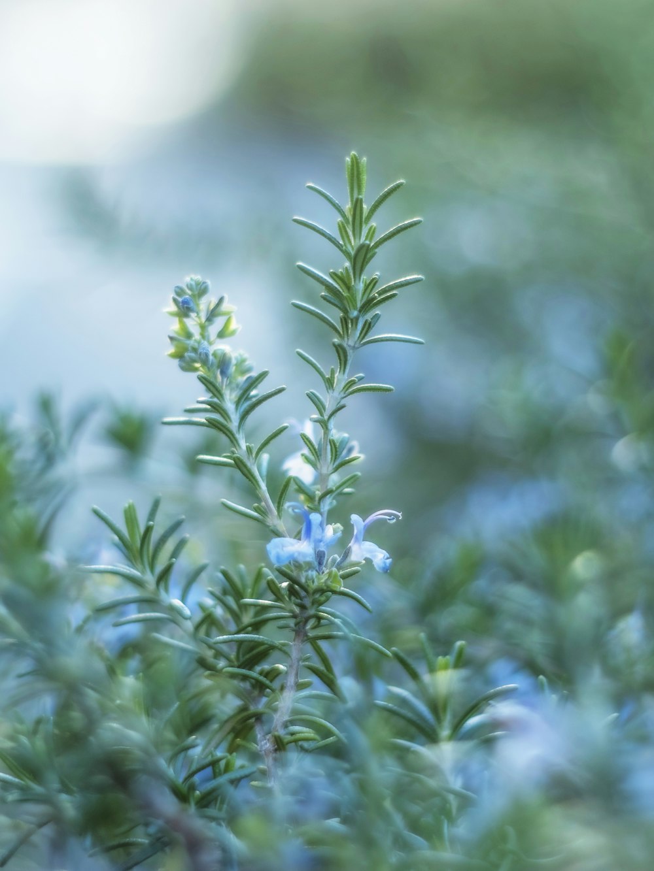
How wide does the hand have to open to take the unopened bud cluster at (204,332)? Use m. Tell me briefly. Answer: roughly 0.019m
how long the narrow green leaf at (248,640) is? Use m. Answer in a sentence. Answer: That's around 0.017m.
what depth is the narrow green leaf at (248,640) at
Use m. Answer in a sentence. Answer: It's about 0.304m away.
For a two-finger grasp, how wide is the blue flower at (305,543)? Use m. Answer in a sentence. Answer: My estimate is 0.017m.
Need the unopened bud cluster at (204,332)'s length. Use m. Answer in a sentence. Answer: It's about 0.027m long.
